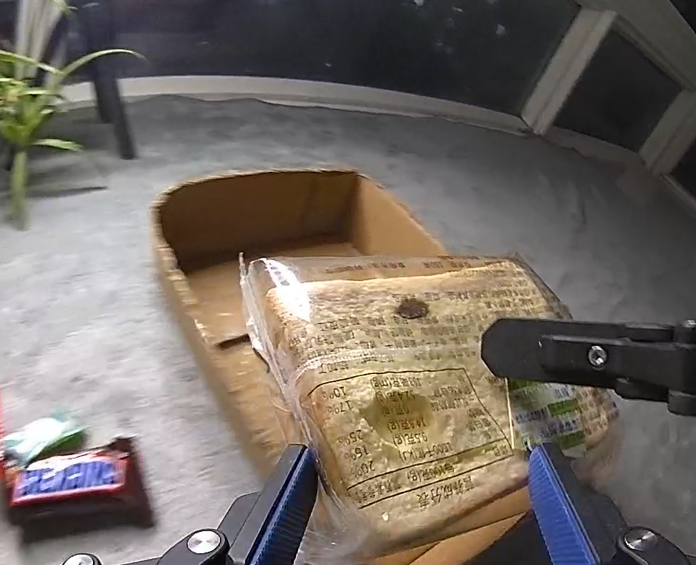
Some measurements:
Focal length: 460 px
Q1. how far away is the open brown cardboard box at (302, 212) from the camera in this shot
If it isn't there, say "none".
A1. In camera coordinates, the open brown cardboard box at (302, 212) has a depth of 34.6 cm.

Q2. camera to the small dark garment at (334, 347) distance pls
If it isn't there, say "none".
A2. none

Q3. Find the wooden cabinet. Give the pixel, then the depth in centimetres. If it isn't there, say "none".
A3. none

